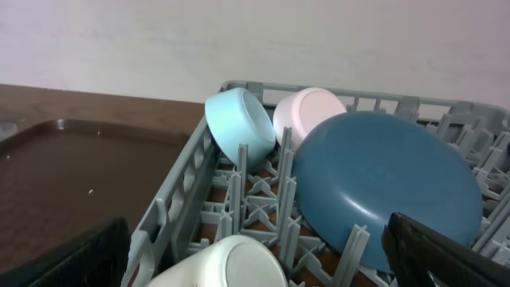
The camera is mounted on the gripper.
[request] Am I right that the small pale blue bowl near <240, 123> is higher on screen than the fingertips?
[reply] yes
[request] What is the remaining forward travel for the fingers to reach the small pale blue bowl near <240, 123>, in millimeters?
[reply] 230 millimeters
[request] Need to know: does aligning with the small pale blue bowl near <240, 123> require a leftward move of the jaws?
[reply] yes
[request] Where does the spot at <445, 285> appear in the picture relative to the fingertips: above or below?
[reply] below
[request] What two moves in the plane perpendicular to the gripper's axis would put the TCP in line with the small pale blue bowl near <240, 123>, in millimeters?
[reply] left 17 millimeters and down 42 millimeters
